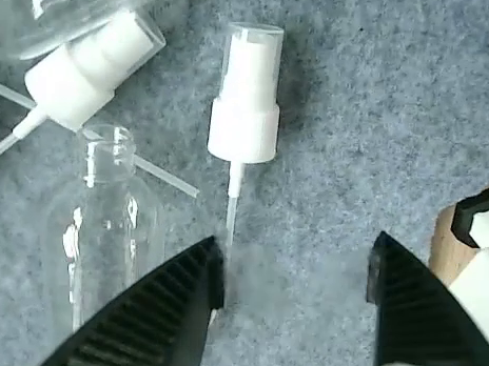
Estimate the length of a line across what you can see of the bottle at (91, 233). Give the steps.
True size ~ 4.8 cm
Opposite edges: (43, 233), (162, 233)
Apparent size = 162 - 43 = 119 px
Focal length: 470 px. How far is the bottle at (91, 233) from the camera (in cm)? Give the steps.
Distance = focal length * true size / apparent size = 470 * 4.8 / 119 = 19.0 cm
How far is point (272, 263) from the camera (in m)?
0.194
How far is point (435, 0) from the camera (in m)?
0.150
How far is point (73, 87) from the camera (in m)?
0.145
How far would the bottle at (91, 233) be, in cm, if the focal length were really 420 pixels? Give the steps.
Distance = focal length * true size / apparent size = 420 * 4.8 / 119 = 16.9 cm
